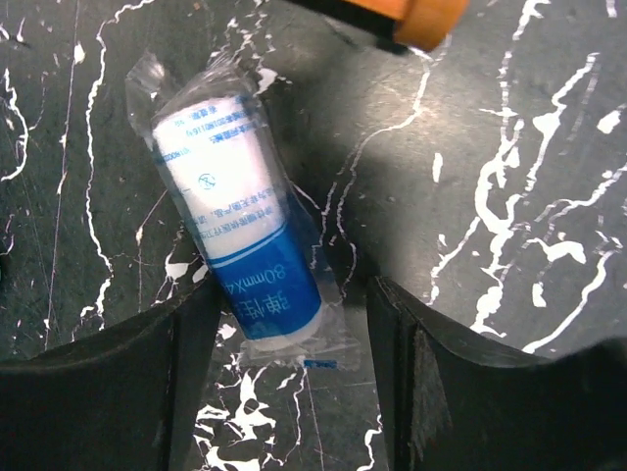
Question: Need to know if point x=502, y=232 is further from the camera than the wrapped roll seen at x=240, y=231.
A. No
B. Yes
Answer: B. Yes

Question: Give the depth of point x=207, y=106 relative to the camera.
A. 4.4 in
B. 9.5 in
Answer: A. 4.4 in

Question: How far away does point x=222, y=50 sit from the point where this was shot?
A. 5.0 in
B. 10.5 in
Answer: A. 5.0 in

Question: Point x=343, y=109 closer than point x=347, y=373?
A. Yes
B. No
Answer: A. Yes

Question: What's the length of the vector from point x=222, y=50 to the wrapped roll seen at x=240, y=231?
A. 4.9 in
B. 2.4 in
Answer: B. 2.4 in

Question: Please tell me the depth of point x=437, y=299 as seen from the camera.
A. 3.5 in
B. 6.1 in
C. 10.8 in
D. 2.0 in
Answer: B. 6.1 in

Question: the depth at point x=291, y=151?
A. 10.0 in
B. 5.4 in
C. 2.9 in
Answer: B. 5.4 in

